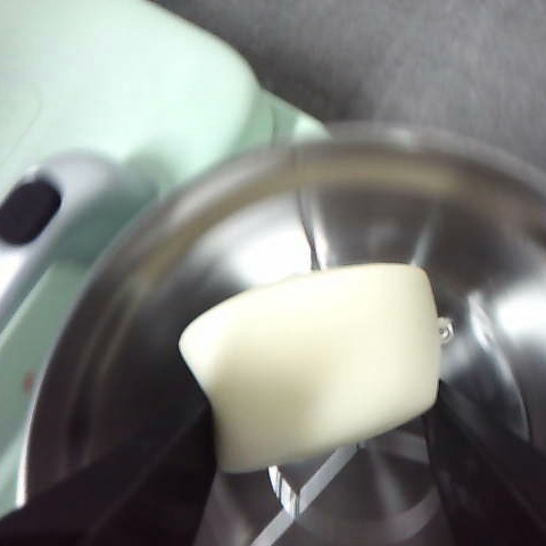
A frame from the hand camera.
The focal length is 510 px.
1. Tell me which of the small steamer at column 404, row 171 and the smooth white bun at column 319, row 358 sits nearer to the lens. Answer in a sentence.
Measured from the camera, the closer of the small steamer at column 404, row 171 and the smooth white bun at column 319, row 358 is the smooth white bun.
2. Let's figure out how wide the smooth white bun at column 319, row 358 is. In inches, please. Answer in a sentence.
The true width of the smooth white bun at column 319, row 358 is 1.4 in.
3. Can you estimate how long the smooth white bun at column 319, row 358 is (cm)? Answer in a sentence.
Lengthwise, the smooth white bun at column 319, row 358 comes in at around 5.0 cm.
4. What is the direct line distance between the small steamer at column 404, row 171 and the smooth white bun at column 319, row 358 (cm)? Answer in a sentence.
From the small steamer at column 404, row 171 to the smooth white bun at column 319, row 358 it is 5.3 cm.
